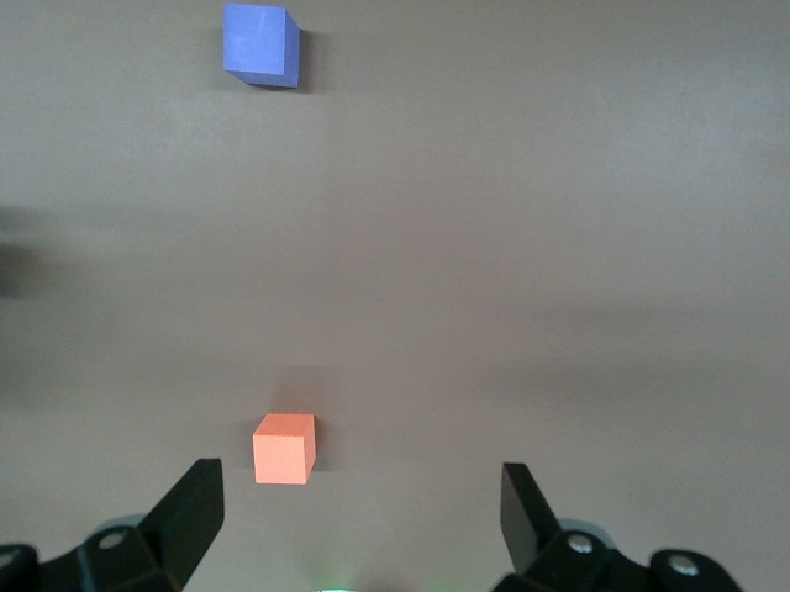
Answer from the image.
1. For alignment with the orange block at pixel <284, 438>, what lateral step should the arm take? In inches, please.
Should be 4.6 inches left.
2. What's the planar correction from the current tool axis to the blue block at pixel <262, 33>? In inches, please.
It's 4.6 inches left and 10.9 inches up in the gripper's frame.
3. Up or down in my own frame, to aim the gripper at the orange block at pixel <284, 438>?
Go down.
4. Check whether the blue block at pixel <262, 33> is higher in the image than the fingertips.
Yes.
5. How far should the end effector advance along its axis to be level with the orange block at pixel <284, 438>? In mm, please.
That'd be 377 millimetres.
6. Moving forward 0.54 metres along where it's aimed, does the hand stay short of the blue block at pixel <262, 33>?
No.
